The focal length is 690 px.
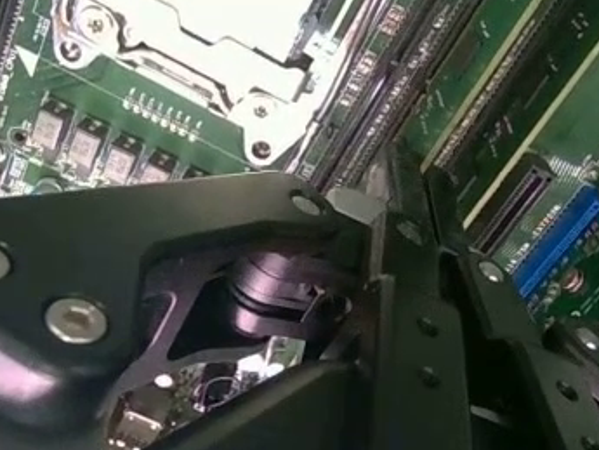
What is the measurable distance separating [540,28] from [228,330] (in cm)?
11.0

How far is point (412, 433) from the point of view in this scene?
0.244 feet

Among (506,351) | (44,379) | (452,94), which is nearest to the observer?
(44,379)

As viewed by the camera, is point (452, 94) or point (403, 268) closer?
point (403, 268)

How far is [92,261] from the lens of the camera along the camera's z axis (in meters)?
0.084

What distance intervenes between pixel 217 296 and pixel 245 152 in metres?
0.086

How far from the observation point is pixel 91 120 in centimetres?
19.4

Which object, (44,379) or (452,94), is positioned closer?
(44,379)

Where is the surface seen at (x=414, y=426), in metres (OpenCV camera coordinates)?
(0.013, 0.022, 0.076)

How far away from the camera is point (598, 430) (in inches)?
3.49

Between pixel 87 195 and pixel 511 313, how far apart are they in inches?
2.84

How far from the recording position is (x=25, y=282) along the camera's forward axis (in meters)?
0.077

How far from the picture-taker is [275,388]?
0.083 meters

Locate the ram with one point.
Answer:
[544,4]

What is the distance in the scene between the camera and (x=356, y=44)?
0.570ft

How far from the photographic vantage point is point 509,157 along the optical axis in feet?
0.512

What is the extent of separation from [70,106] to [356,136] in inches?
3.13

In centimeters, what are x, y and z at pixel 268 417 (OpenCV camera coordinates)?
(-0.3, 2.2, 7.8)
